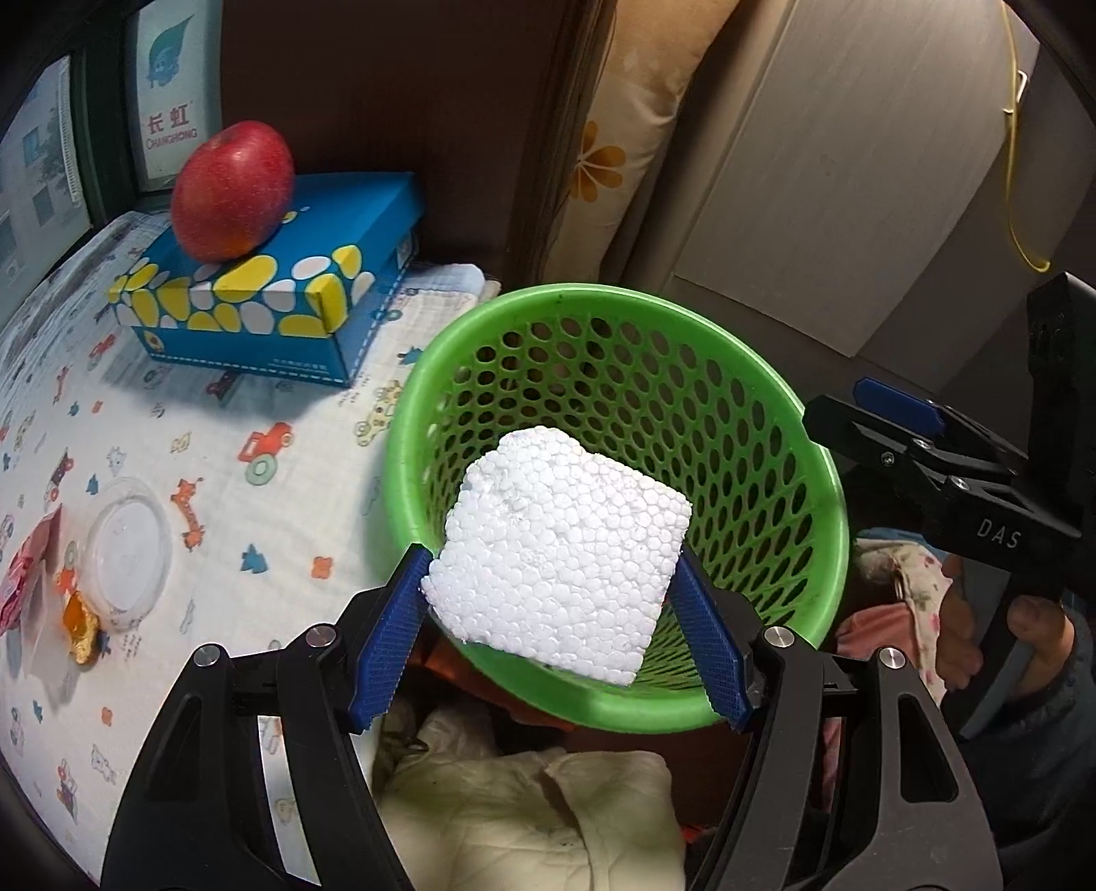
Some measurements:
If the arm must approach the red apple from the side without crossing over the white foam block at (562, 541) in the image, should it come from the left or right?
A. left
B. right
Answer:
A
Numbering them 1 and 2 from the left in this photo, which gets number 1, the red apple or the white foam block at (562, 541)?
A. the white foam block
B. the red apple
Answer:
B
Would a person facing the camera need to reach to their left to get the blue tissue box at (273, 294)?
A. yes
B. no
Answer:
B
